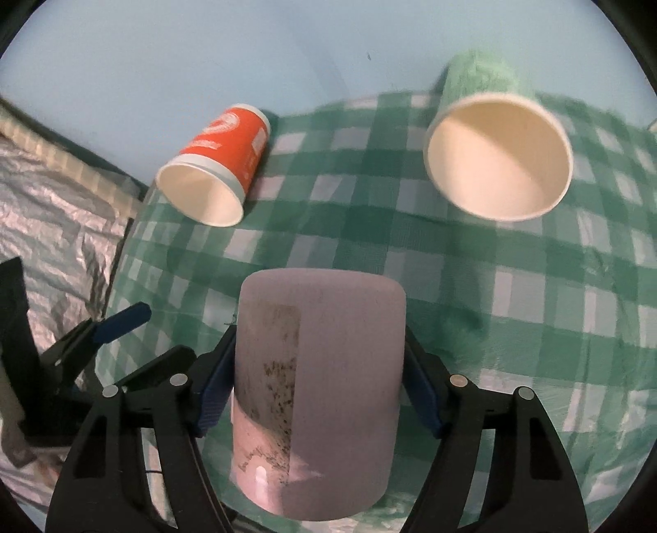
[INFO] the spot at pixel column 428, row 394 depth value: 7 cm
[INFO] the spot at pixel column 349, row 184 distance to camera: 19 cm
[INFO] more distant of the spot at pixel column 328, row 83 / the spot at pixel column 143, row 308: The spot at pixel column 328, row 83
[INFO] Distance (the spot at pixel column 428, row 394, the spot at pixel column 328, row 83): 27 cm
[INFO] the spot at pixel column 423, row 368 depth: 8 cm
[INFO] camera depth of the spot at pixel column 104, row 240: 42 cm
[INFO] point-to-point distance the spot at pixel column 104, row 240–the spot at pixel column 468, row 423: 66 cm
